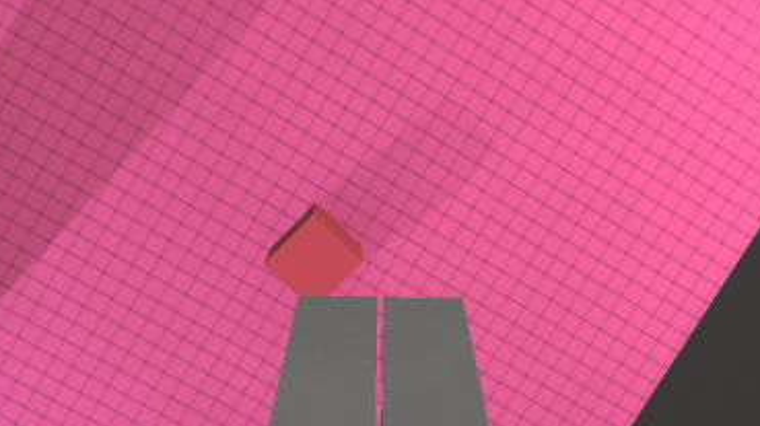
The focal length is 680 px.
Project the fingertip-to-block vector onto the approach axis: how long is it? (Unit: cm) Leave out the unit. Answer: 25.7
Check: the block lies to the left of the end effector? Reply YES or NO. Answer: YES
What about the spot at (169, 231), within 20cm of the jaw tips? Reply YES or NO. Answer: NO
